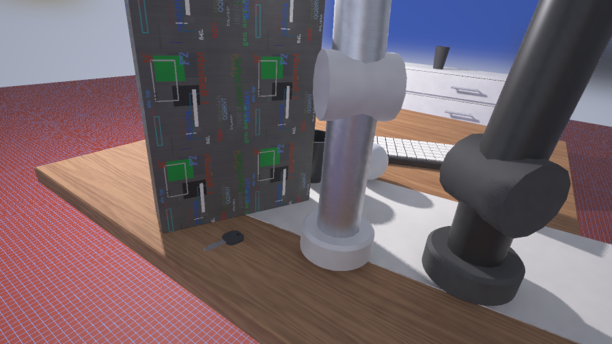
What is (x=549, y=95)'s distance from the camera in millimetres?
265

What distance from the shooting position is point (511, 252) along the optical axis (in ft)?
1.184

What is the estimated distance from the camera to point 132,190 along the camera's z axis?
0.498 metres

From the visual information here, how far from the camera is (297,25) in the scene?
0.383 m

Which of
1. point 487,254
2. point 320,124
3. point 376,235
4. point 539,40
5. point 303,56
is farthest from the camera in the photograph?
point 320,124

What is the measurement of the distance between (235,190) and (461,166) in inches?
10.66

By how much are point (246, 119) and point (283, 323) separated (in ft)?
0.761

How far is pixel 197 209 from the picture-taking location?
414 millimetres

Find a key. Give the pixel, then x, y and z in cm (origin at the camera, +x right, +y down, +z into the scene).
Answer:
(227,239), at (-9.6, 8.3, 40.1)

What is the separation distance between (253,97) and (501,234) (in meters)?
0.303

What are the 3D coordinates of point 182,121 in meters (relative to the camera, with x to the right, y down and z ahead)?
(-0.137, -0.056, 0.362)

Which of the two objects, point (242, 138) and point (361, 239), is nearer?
point (361, 239)

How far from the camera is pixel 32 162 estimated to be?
6.250 feet

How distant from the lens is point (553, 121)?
27.2 cm

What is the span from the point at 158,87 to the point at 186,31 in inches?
2.49

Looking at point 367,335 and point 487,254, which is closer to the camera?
point 367,335

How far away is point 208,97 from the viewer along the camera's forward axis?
366mm

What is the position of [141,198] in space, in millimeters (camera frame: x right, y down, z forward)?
(-242, 39, 481)
